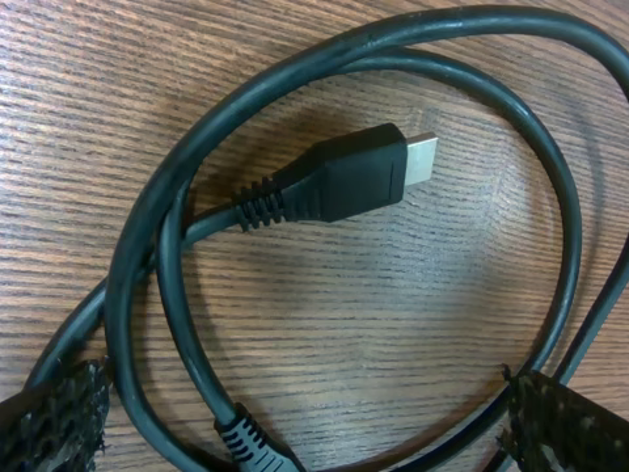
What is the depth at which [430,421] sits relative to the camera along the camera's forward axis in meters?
0.151

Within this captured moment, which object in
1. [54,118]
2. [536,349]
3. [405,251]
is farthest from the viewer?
[536,349]

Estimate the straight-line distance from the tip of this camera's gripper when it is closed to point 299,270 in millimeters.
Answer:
33

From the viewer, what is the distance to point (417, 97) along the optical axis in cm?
11.9

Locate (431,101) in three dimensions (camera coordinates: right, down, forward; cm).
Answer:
(3.3, -3.8, 12.1)

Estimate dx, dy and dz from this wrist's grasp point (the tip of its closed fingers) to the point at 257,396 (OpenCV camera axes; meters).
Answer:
(-0.015, 0.011, 0.025)

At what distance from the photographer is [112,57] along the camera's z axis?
0.088 metres

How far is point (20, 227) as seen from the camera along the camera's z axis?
88 mm

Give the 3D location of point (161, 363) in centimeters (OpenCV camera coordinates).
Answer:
(-3.9, 3.2, 10.7)

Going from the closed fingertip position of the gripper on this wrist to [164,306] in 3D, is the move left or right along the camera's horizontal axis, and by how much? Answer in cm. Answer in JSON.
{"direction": "left", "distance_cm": 3.4}

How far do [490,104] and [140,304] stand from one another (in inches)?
4.46

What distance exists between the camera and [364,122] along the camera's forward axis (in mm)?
114

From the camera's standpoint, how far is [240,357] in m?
0.115

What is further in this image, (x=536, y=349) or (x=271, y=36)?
(x=536, y=349)

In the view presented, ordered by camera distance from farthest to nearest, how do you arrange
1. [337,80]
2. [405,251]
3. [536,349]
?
[536,349], [405,251], [337,80]

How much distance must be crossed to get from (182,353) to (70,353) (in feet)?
0.082

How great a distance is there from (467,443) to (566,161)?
0.108 meters

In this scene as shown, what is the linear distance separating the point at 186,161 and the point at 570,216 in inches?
5.20

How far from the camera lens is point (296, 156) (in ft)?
0.357

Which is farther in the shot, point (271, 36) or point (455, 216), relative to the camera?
point (455, 216)

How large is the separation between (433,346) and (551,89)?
0.093 metres

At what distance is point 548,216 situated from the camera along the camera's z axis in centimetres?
15.1

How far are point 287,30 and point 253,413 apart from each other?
4.02 inches

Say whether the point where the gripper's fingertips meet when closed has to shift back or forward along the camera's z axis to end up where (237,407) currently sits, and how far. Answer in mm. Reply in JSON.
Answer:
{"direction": "forward", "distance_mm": 19}

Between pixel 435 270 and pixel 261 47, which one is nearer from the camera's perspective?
pixel 261 47

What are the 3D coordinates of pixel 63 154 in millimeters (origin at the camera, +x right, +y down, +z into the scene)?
(-53, -17, 89)

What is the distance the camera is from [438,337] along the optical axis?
14.3 cm
